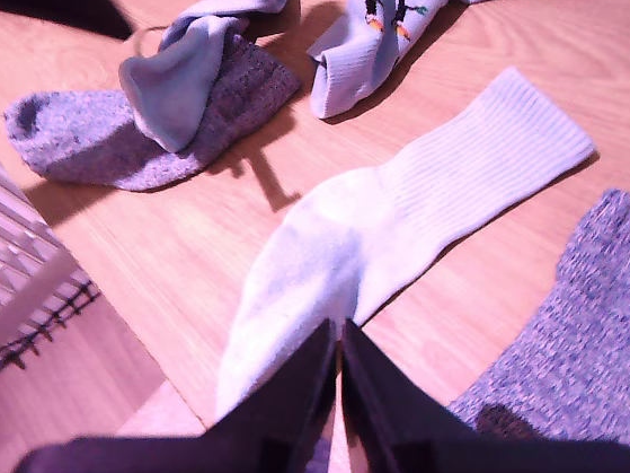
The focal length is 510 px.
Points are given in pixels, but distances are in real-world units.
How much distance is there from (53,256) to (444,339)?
1.228m

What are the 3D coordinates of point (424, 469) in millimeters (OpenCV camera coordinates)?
(12, 25, 56)

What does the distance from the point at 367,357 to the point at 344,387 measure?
1.2 centimetres

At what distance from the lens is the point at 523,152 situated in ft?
0.879

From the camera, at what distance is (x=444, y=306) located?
0.799ft

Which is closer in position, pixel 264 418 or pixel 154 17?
pixel 264 418

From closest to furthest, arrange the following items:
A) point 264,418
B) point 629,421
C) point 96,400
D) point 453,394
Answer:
point 264,418 → point 629,421 → point 453,394 → point 96,400

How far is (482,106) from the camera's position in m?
0.288

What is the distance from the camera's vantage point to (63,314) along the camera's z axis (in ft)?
4.466

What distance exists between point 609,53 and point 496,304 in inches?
6.44

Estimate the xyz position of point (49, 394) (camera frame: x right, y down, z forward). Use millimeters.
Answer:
(-641, 380, 1264)

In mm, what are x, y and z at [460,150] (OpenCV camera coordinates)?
(80, -47, 276)

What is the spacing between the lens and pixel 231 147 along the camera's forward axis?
1.129ft

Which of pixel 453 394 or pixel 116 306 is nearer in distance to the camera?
pixel 453 394

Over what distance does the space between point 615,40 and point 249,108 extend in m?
0.224

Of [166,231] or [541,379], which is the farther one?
[166,231]

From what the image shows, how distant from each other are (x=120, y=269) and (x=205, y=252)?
0.059m

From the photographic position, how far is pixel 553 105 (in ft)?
0.856

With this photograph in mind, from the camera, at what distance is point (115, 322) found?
130.8cm

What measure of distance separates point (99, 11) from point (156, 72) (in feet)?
0.223

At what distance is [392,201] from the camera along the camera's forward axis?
0.275 m

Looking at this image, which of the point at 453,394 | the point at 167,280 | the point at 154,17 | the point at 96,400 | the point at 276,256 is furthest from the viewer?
the point at 96,400

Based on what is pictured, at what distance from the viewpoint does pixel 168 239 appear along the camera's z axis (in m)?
0.321
